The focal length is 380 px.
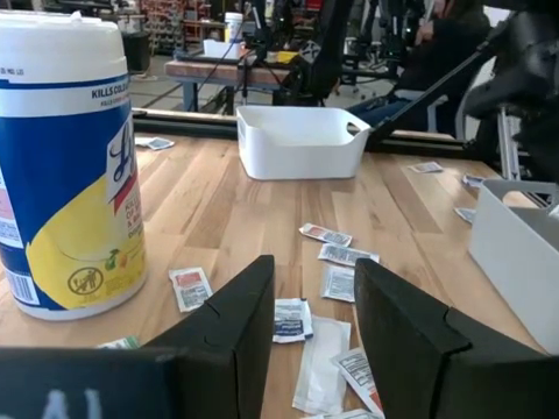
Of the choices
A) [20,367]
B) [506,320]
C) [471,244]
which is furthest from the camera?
[471,244]

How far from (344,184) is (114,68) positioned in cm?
40.1

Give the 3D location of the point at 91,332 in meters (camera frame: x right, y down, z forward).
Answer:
(-0.145, 0.095, 0.293)

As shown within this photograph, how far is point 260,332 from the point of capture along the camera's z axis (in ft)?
0.249

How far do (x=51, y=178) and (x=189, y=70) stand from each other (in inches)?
69.17

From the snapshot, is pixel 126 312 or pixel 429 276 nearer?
pixel 126 312

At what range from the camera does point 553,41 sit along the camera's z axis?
0.354m

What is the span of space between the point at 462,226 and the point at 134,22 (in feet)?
14.095

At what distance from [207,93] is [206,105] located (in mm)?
137

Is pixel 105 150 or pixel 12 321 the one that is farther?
pixel 12 321

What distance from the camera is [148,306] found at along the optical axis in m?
0.321

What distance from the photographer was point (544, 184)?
0.411 meters

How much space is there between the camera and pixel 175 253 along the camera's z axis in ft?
1.293

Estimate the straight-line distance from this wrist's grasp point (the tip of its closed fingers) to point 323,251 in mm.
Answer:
305

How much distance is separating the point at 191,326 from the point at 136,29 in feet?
14.898

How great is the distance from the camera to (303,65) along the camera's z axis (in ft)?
2.193

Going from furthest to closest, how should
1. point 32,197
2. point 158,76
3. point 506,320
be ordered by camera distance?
1. point 158,76
2. point 506,320
3. point 32,197

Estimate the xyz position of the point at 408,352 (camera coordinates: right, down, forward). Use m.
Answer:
(0.025, 0.028, 0.073)

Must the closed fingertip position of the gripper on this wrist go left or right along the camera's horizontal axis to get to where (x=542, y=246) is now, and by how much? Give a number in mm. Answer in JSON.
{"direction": "right", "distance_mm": 199}

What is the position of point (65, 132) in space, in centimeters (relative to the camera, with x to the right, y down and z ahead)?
(-13.6, -4.9, 24.2)

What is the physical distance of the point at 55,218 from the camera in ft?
0.853

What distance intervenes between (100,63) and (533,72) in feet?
1.150

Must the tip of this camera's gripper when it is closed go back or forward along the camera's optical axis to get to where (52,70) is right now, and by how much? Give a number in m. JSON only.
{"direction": "forward", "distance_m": 0.116}

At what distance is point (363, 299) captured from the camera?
97 millimetres

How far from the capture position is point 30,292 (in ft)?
0.928

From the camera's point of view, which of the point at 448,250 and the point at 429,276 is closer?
the point at 429,276

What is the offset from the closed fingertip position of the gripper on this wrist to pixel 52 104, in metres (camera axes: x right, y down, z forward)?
(-0.151, -0.084, 0.123)
